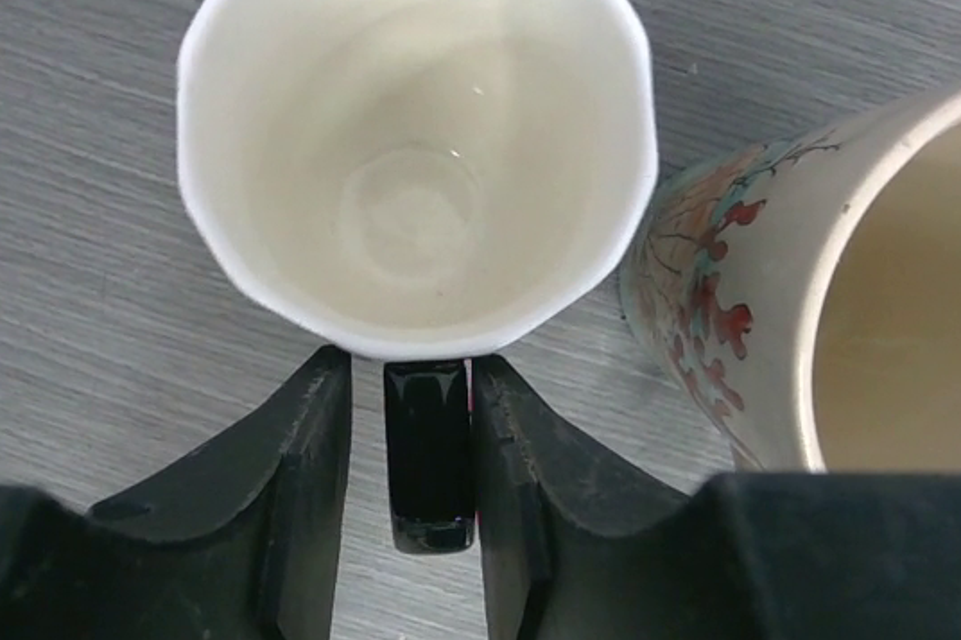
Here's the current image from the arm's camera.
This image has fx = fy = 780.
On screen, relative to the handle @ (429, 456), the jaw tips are higher.
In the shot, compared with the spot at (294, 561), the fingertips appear higher.
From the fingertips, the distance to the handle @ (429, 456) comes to 1.9 centimetres.
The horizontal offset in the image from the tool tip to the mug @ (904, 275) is 13.3 centimetres right.
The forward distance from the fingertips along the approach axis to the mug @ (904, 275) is 5.1 centimetres.
